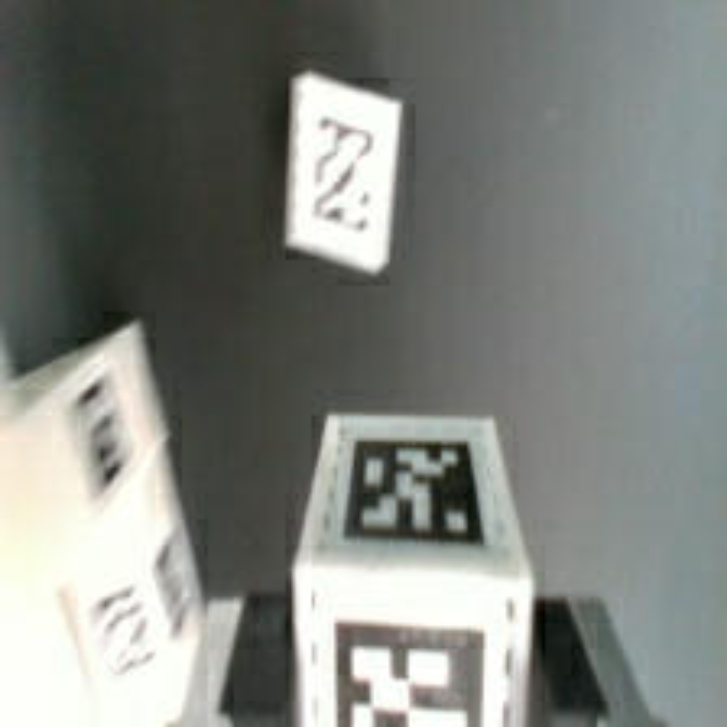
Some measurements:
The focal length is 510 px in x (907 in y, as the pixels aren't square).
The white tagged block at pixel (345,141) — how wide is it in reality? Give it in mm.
The span of the white tagged block at pixel (345,141) from edge to edge is 34 mm.
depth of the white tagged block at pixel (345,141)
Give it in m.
From where the picture was taken, the white tagged block at pixel (345,141) is about 0.167 m away.
